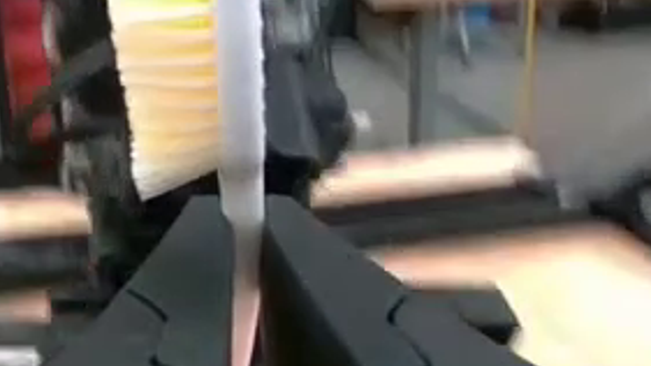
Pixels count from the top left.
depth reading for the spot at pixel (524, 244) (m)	0.648
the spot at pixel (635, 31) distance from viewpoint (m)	4.599
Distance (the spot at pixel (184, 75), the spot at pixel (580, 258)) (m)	0.578
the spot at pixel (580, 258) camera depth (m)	0.629
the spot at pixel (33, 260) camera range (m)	0.553
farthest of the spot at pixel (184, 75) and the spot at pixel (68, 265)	spot at pixel (68, 265)
